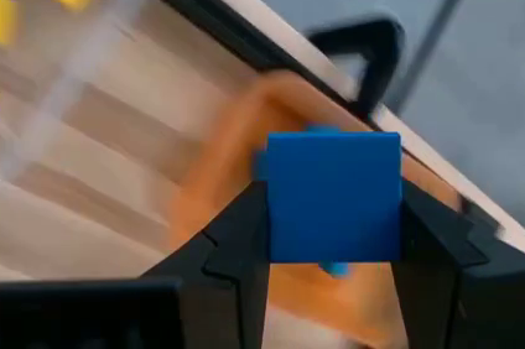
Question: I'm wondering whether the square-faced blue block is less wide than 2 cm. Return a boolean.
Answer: false

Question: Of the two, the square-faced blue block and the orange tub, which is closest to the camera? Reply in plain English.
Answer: Pretty sure it's the square-faced blue block.

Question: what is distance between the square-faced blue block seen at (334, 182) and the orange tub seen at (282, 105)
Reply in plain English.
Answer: ~20.5 cm

